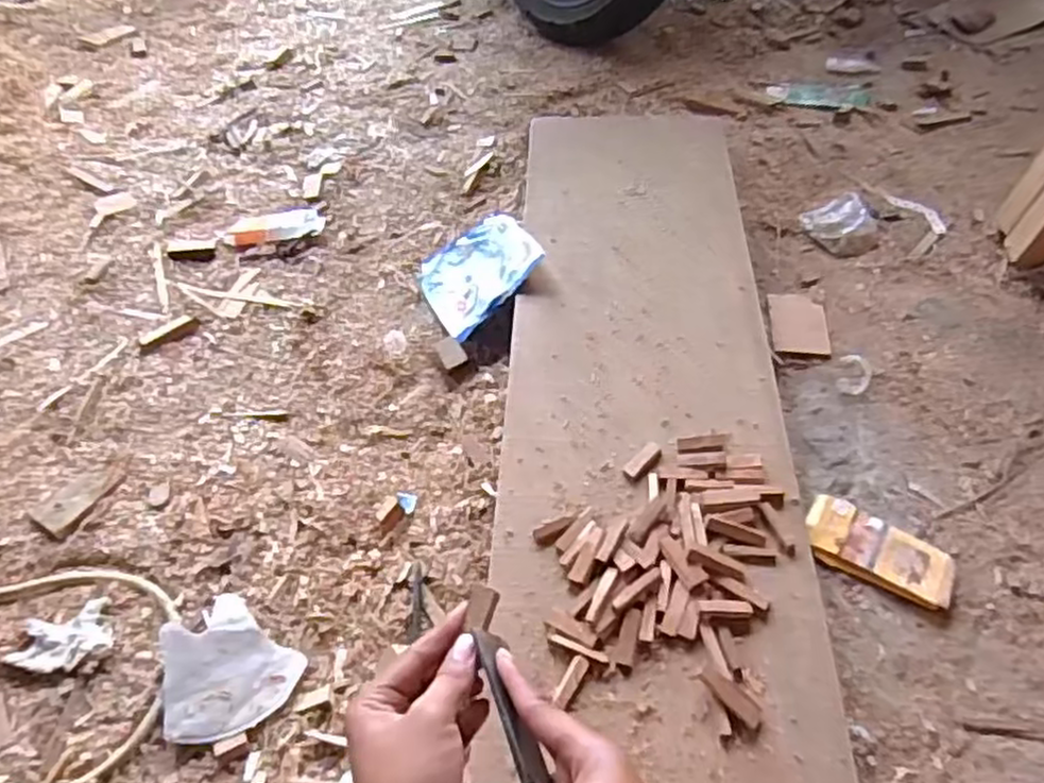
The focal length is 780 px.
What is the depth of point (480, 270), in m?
0.96
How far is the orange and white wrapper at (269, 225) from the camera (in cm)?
113.8
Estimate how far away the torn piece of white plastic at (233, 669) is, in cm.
68.9
